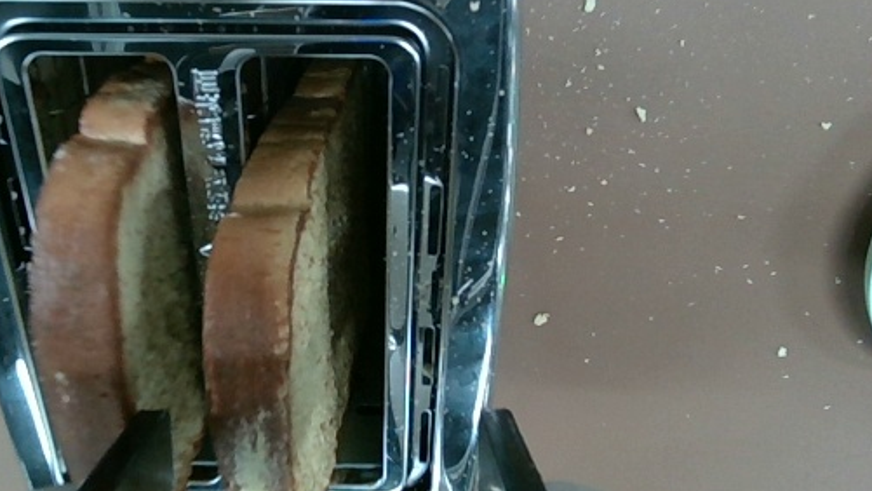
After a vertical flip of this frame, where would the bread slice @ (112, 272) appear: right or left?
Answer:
left
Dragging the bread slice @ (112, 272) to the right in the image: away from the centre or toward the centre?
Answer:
toward the centre
